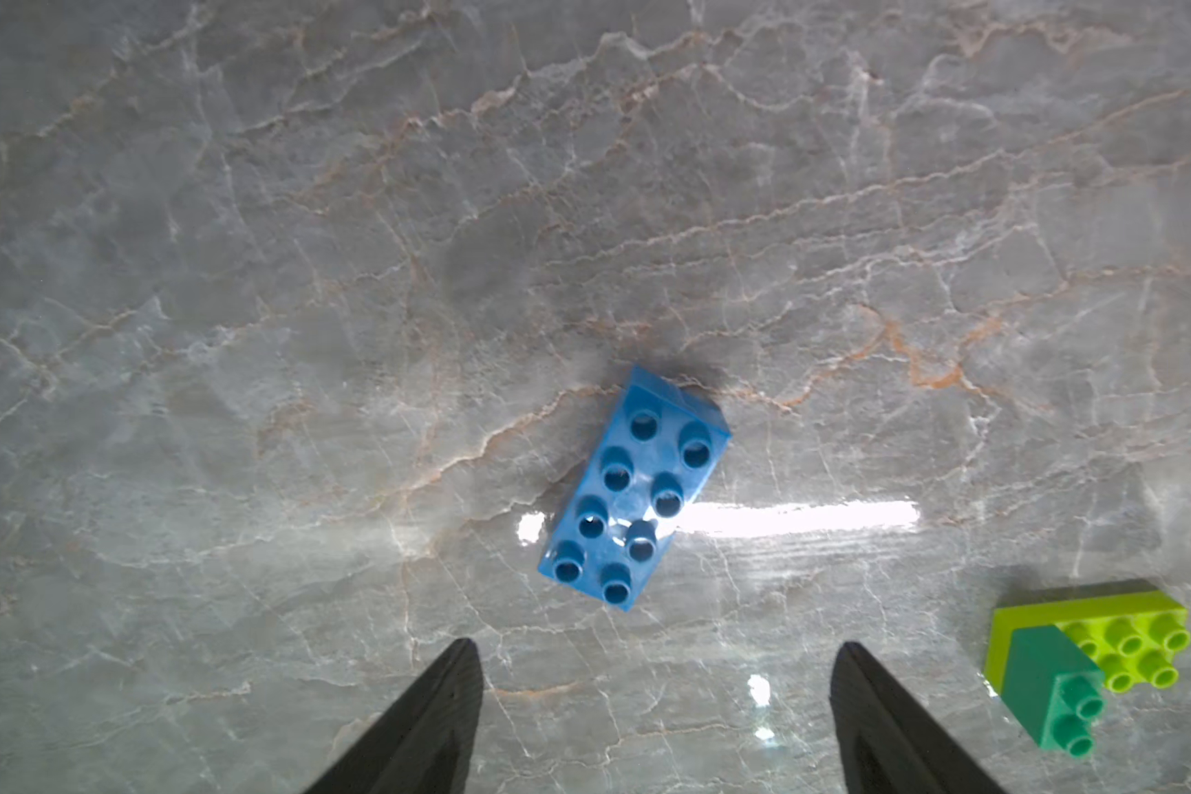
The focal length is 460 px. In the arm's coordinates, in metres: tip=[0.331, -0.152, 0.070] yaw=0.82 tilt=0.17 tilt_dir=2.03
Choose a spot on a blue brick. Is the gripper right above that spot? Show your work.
Blue brick: at (634, 488)
Spot straight below the gripper: (642, 554)
Offset right in the picture ≈ -0.002 m
Offset up in the picture ≈ 0.018 m
Picture right, in the arm's axes = (cos(yaw), sin(yaw)) = (cos(0.82), sin(0.82)) = (0.682, 0.731)
Picture up, in the arm's axes = (-sin(yaw), cos(yaw)) = (-0.731, 0.682)
Move = offset right × picture right + offset up × picture up = -0.002 × (0.682, 0.731) + 0.018 × (-0.731, 0.682) = (-0.015, 0.011) m
Goal = tip + move = (0.331, -0.152) + (-0.015, 0.011) = (0.316, -0.141) m
Length of the move = √((-0.015)² + 0.011²) = 0.019 m
Lined up (within 0.02 m)? 0.019 < 0.02, so yes
